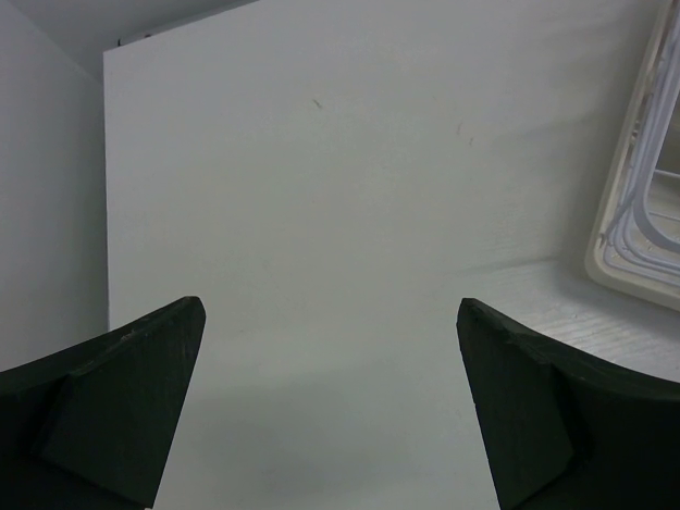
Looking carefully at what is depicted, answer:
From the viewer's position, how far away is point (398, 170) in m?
0.369

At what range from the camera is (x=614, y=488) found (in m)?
0.066

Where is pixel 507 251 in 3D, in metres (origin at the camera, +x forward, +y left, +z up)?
(0.331, -0.131, 0.003)

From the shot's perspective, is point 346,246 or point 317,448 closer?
point 317,448

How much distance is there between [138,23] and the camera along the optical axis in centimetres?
52.9

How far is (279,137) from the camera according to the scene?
0.404 metres

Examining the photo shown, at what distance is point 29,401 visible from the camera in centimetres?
6.9

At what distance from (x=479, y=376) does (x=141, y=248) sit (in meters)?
0.363

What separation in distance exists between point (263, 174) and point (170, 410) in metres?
0.299

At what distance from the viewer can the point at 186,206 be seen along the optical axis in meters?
0.405

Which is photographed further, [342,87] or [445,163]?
[342,87]

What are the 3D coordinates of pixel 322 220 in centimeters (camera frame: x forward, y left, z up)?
(37.2, 1.5, 3.0)

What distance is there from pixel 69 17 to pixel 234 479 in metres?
0.549

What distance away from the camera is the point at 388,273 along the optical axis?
1.137 feet

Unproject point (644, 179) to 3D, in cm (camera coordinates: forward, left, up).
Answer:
(27.5, -20.1, 4.9)

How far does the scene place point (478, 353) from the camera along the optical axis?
0.415 feet

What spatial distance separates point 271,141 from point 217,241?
0.352 feet

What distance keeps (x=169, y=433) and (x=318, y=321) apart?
0.228 m

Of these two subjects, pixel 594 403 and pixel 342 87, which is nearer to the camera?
pixel 594 403

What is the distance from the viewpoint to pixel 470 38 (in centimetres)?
38.9

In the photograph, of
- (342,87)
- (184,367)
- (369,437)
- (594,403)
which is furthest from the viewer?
(342,87)

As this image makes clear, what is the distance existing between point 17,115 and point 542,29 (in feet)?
1.781

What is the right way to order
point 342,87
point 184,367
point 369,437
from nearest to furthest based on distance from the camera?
point 184,367 → point 369,437 → point 342,87
